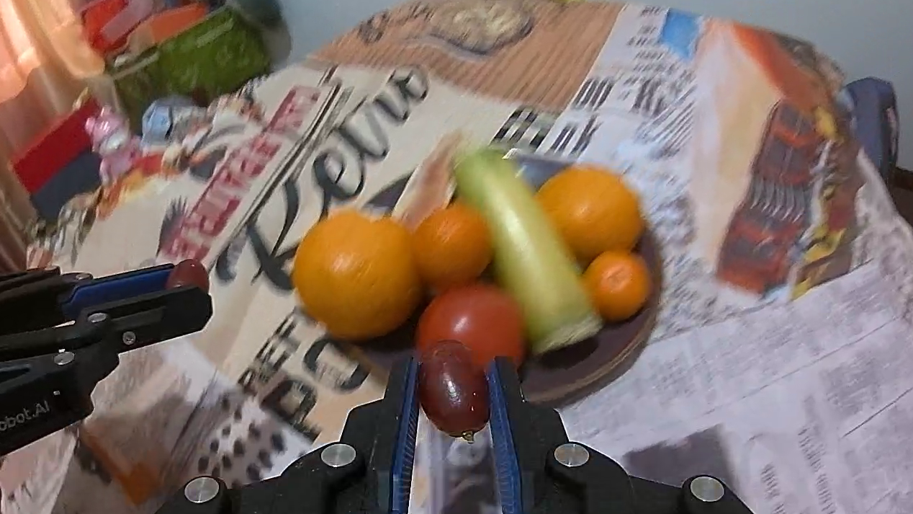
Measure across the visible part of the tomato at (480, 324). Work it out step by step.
Real size: about 4.4 cm
Edge pixels: (426, 308), (524, 338)
Apparent size = sqrt((524 - 426)^2 + (338 - 308)^2) = 102 px
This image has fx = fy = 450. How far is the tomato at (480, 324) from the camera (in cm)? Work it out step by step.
Distance from the camera = focal length * real size / apparent size = 450 * 4.4 / 102 = 19.4 cm
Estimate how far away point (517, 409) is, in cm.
9.2
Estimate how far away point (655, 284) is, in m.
0.217
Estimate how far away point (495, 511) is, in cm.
16.7
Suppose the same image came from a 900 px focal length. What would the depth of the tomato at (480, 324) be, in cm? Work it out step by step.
Distance from the camera = focal length * real size / apparent size = 900 * 4.4 / 102 = 38.8 cm
